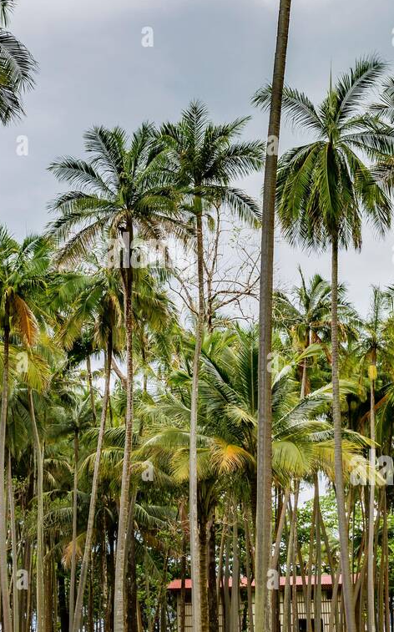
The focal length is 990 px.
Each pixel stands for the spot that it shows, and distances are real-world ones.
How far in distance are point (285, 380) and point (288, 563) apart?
15.1 meters

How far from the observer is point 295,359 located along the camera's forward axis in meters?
30.4

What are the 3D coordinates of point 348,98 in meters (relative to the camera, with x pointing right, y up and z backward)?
(3.77, 5.41, -24.82)

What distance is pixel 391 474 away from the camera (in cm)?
4594

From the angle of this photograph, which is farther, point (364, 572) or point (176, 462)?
point (364, 572)

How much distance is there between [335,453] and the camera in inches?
962

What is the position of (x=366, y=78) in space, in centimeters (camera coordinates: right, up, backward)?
(426, 596, -2502)

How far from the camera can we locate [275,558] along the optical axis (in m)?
34.6

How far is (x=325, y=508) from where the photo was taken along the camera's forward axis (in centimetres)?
6035

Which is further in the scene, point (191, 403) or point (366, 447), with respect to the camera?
point (366, 447)

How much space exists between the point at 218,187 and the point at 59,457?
766 inches

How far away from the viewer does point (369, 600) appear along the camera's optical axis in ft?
107

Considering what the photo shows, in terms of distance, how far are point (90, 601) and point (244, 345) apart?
23806 millimetres

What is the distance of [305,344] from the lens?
3850 cm

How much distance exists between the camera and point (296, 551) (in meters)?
52.9

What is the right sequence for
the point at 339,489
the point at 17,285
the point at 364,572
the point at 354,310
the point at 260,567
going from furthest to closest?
the point at 364,572
the point at 354,310
the point at 17,285
the point at 339,489
the point at 260,567

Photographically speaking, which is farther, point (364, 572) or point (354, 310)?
point (364, 572)

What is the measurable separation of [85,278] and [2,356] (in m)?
3.57

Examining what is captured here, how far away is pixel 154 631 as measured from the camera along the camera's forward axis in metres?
78.6

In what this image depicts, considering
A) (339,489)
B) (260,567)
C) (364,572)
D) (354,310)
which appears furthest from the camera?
(364,572)

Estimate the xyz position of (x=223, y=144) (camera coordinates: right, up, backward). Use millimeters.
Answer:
(783, 5124, -29654)

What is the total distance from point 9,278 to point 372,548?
17.7 metres

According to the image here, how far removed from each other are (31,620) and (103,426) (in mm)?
33985
